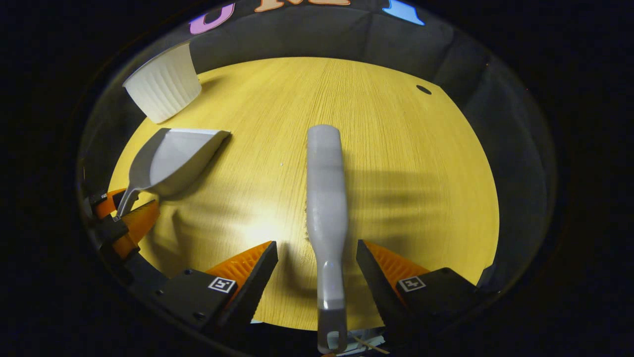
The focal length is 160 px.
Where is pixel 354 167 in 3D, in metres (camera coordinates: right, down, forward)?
(0.048, -0.035, 0.184)

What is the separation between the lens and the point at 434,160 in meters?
0.193

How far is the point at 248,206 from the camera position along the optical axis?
0.557ft

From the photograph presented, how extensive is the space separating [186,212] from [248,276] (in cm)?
15.8

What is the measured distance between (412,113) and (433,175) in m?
0.149

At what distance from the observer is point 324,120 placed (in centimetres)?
21.1

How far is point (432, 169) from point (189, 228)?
0.341 m

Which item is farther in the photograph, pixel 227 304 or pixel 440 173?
pixel 440 173

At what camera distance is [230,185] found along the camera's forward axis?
17.8 centimetres

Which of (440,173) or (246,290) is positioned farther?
(440,173)

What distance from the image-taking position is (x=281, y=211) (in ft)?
0.550

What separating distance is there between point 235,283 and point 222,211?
0.125 metres

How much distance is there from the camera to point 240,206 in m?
0.170

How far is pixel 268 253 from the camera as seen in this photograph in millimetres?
111

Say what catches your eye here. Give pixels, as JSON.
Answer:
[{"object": "bin", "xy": [163, 89]}, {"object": "dustpan", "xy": [178, 158]}, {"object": "grey broom", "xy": [324, 193]}]

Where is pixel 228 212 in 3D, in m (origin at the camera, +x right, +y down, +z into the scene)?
(-0.096, 0.024, 0.166)

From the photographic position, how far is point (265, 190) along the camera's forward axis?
17.6 cm

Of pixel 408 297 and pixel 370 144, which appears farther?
pixel 370 144
